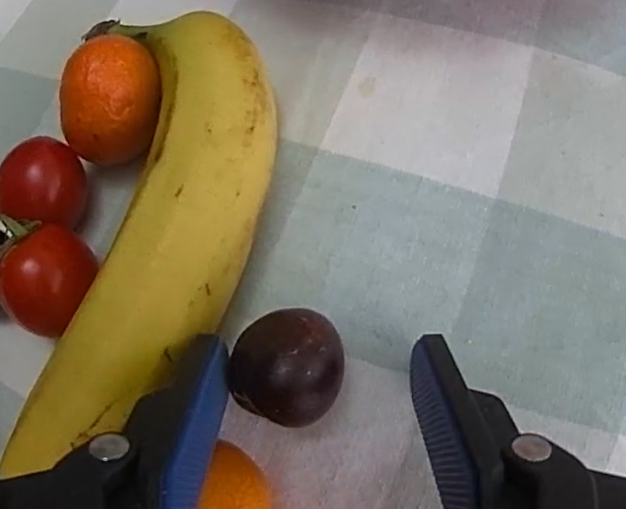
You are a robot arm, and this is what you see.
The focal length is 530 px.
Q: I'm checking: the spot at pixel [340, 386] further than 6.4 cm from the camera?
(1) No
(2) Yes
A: 2
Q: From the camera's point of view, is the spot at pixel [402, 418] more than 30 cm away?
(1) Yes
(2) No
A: 2
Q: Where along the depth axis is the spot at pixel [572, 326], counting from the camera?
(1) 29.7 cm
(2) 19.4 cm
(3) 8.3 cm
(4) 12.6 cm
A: 4
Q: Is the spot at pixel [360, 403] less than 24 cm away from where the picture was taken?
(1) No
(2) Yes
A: 2
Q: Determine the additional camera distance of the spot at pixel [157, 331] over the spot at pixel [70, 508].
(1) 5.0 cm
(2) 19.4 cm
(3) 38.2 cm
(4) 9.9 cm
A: 1
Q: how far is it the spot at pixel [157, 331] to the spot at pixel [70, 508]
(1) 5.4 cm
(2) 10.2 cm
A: 1
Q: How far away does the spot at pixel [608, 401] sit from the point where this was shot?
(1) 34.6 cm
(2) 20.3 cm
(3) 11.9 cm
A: 3
